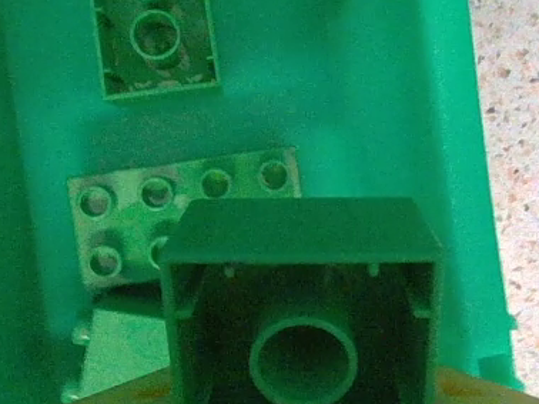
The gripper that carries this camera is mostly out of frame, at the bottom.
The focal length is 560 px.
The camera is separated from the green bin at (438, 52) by 10.2 cm.
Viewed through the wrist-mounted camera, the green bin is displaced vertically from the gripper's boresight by 4.9 cm up.
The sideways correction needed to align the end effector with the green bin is 2.4 cm right.
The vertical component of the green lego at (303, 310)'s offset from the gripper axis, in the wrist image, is 2.8 cm up.
